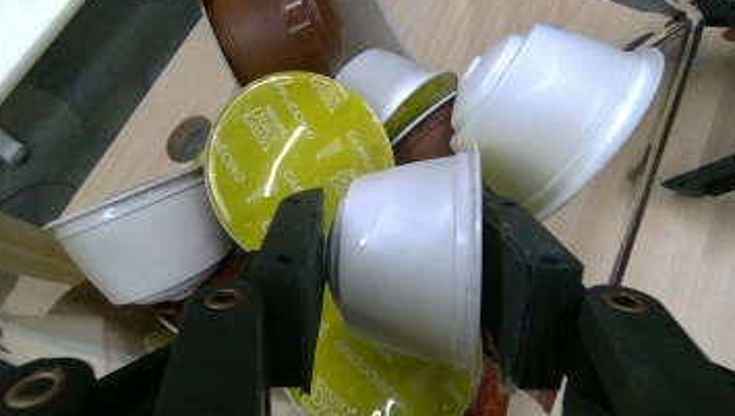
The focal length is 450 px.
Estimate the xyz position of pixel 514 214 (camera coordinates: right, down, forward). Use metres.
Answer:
(0.029, 0.001, 0.091)

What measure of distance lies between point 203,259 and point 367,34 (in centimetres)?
9.9

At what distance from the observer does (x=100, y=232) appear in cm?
11.1

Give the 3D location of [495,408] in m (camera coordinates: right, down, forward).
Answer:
(0.051, 0.080, 0.179)

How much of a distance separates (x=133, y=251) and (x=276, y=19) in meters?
0.076

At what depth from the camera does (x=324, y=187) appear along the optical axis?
124mm

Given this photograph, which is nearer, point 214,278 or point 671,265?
point 214,278

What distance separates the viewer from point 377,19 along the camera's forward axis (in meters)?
0.158

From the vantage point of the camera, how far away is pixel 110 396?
6.4 centimetres

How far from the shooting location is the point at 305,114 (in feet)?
0.402

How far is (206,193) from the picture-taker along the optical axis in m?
0.123

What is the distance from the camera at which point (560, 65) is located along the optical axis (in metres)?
0.112

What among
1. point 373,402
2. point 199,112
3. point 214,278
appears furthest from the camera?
point 199,112

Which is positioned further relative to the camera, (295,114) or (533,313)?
(295,114)

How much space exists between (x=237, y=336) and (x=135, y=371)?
0.061 feet

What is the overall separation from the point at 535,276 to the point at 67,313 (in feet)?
0.411

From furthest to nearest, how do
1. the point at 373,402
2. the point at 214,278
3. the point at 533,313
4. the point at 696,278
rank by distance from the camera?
1. the point at 696,278
2. the point at 214,278
3. the point at 373,402
4. the point at 533,313

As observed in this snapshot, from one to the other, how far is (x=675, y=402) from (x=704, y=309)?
0.259 m

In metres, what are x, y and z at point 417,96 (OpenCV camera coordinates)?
(0.016, -0.035, 0.142)

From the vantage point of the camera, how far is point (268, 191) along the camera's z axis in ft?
0.384

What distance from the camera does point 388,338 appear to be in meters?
0.089

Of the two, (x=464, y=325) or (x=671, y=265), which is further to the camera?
(x=671, y=265)

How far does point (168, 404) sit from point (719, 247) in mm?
316
